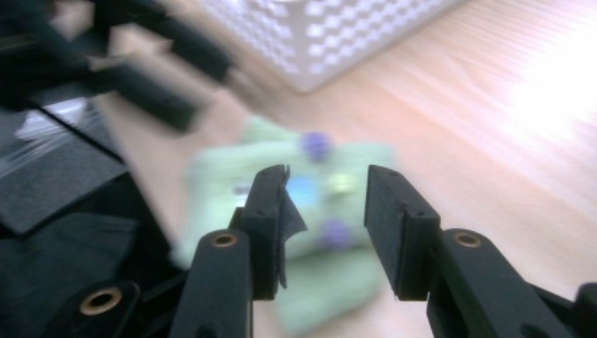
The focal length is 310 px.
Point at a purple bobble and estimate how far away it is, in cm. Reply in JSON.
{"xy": [316, 144], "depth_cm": 15.7}
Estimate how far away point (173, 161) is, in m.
0.226
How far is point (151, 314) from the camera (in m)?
0.061
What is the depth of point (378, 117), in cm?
22.9
